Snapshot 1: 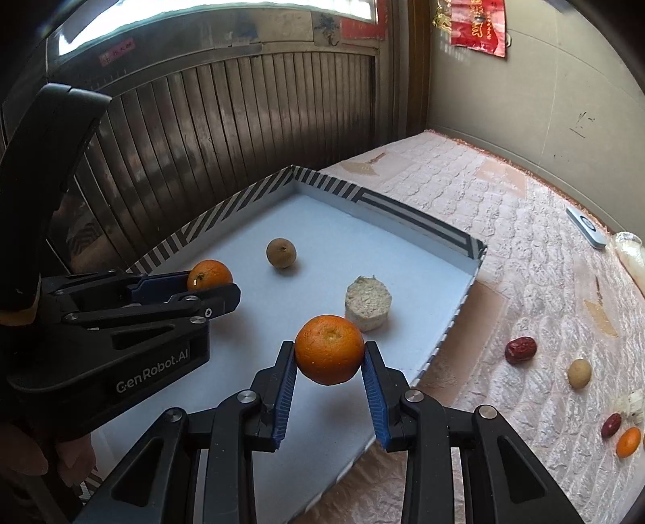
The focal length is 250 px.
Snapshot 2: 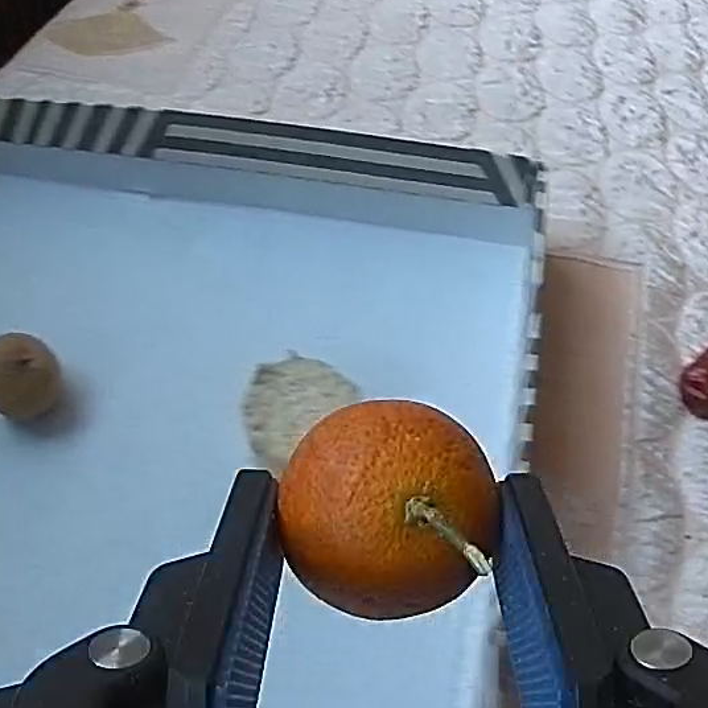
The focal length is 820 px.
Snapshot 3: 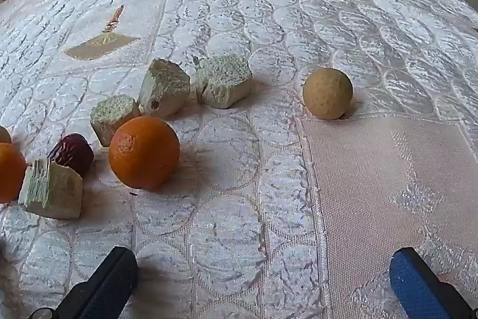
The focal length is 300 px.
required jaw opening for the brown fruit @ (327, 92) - 3 cm.
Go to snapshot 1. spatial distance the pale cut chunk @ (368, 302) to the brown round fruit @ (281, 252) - 8 cm.
